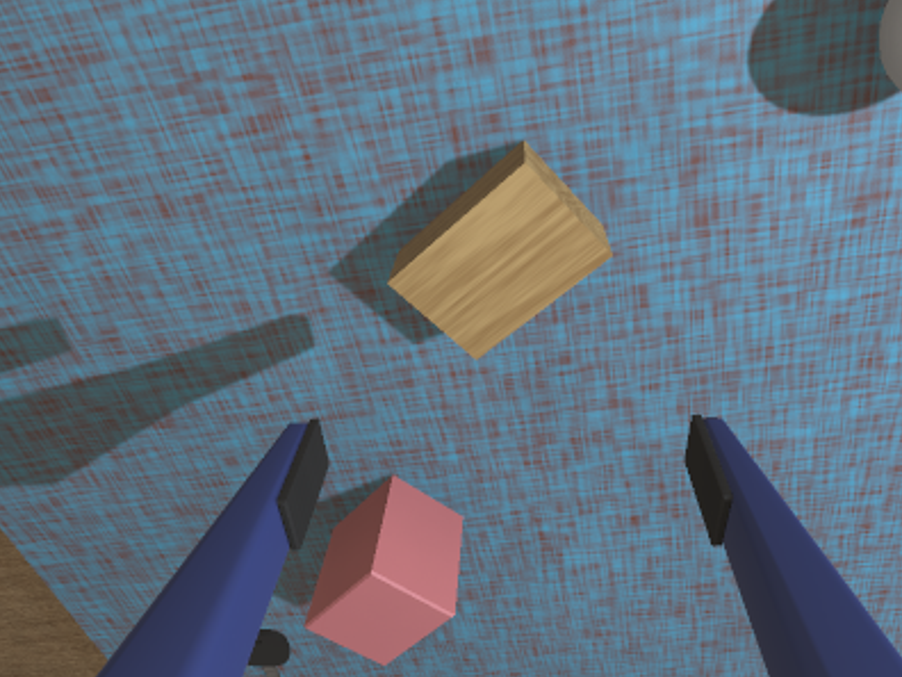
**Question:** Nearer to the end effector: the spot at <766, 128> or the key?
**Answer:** the spot at <766, 128>

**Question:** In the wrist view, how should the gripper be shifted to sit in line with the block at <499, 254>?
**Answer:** left 0.2 cm, up 0.1 cm

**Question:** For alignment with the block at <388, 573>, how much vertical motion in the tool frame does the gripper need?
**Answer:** down 11.6 cm

